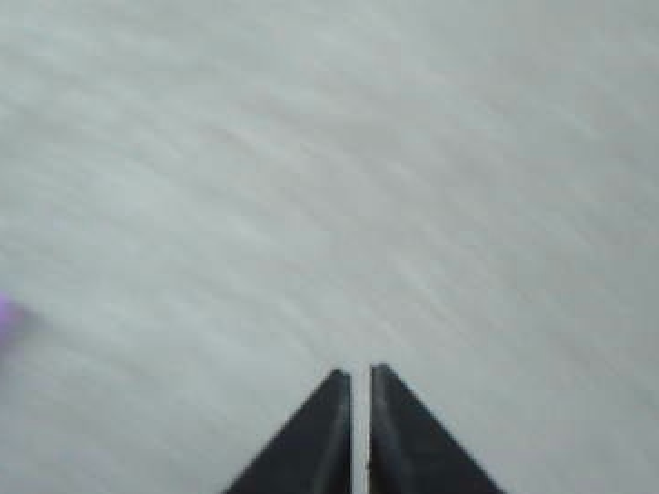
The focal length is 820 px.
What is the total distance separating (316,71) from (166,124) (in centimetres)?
9.4

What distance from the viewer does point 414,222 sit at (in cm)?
38.4

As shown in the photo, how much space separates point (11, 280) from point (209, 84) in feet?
0.54

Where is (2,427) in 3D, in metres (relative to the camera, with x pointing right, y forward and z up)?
(-0.121, 0.315, -0.067)

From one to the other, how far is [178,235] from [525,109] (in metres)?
0.20

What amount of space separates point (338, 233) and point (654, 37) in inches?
9.93

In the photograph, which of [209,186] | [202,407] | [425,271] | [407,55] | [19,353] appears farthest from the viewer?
[407,55]

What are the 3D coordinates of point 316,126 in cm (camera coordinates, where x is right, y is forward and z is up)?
(-0.7, 43.9, 6.5)

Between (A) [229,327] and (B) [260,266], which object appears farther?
(B) [260,266]

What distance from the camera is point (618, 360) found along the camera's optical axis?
1.066 ft

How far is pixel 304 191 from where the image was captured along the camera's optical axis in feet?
1.32

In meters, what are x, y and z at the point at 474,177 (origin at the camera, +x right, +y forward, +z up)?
(0.072, 0.405, 0.035)

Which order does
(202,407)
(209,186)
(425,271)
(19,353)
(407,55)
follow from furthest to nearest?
(407,55), (209,186), (425,271), (19,353), (202,407)

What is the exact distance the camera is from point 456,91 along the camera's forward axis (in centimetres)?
45.6

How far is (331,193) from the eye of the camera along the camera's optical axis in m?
0.40

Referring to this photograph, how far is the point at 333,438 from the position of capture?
0.333 ft

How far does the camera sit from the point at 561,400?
31.3 centimetres

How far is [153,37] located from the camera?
1.672 feet

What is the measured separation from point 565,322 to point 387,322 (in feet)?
0.24

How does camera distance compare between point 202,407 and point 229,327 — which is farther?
point 229,327

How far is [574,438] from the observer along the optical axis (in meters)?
0.30

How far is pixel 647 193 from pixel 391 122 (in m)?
0.14

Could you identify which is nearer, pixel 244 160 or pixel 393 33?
pixel 244 160
